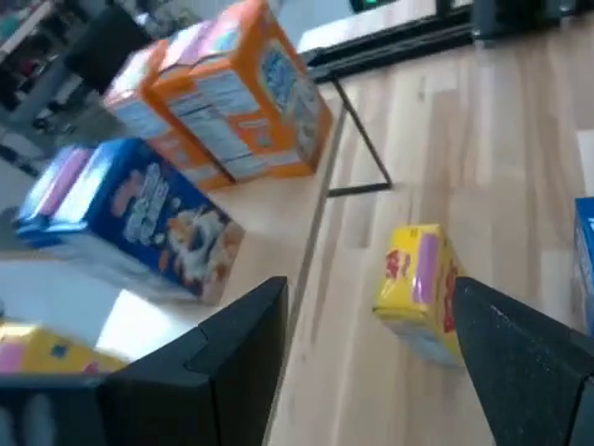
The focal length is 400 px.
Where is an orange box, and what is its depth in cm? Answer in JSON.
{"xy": [246, 73], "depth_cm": 27.3}
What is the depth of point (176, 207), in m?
0.283
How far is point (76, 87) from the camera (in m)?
3.296
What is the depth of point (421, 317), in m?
0.267
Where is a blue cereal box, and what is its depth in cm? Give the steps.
Pixel: (134, 224)
Opposite edges: (71, 185), (233, 261)
Apparent size = √((233 - 71)² + (261 - 185)²) = 179 px
Physical size ≈ 12.4 cm
Depth = focal length · physical size / apparent size = 400 · 12.4 / 179 = 27.7 cm
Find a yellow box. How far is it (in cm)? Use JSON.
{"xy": [412, 307], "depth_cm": 26.9}
